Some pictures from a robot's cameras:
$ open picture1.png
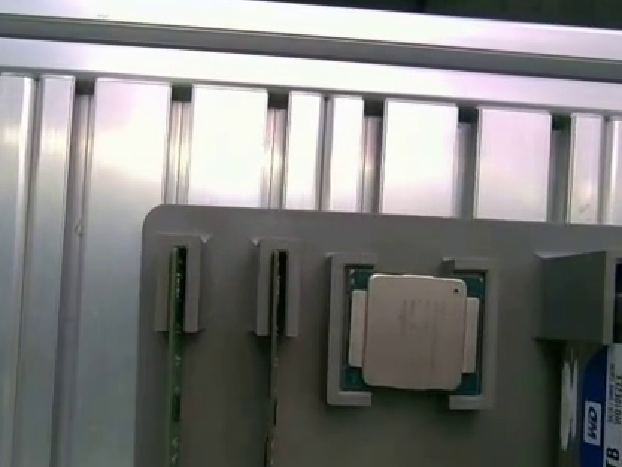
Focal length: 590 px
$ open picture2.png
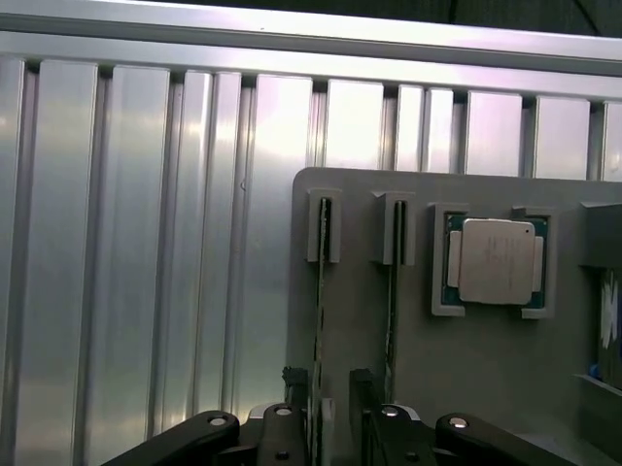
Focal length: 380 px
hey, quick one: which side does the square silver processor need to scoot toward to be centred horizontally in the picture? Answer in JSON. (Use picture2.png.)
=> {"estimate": "left"}
